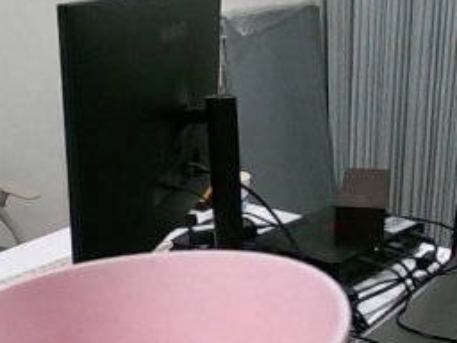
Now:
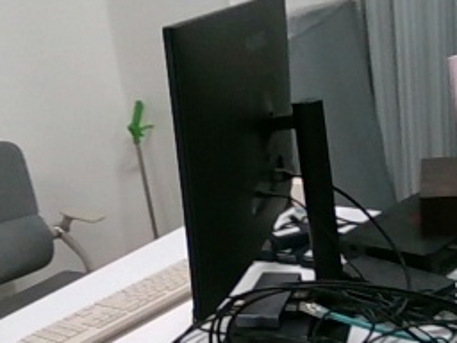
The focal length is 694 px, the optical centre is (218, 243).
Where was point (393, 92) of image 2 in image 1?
[346, 100]
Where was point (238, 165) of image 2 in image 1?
[139, 153]
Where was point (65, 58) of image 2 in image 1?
[19, 30]
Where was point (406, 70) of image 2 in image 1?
[360, 80]
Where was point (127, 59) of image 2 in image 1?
hidden
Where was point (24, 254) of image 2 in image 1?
out of view
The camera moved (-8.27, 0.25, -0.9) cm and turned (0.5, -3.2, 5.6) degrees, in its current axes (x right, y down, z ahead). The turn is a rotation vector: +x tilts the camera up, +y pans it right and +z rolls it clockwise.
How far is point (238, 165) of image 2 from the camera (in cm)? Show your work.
Same point in image 1: (139, 153)
Lens distortion: small
Without the rotation = (139, 153) rotated by (-0.5, 3.2, -5.6) degrees = (170, 166)
Disparity in x = 170 - 238 = -68 px
Pixels from centre = 170 - 218 = -48 px
Depth = (focal length * move right - pixels from centre * move ahead) / disparity = (694 * (-8.27) - (-48) * (-0.9)) / (-68) = (-5739.38 - 43.2) / (-68) = -5782.58 / (-68) = 85.0 cm
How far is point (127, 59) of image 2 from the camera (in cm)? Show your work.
Same point in image 1: hidden, so can't triangulate
Estimated depth ≈ 261.0 cm
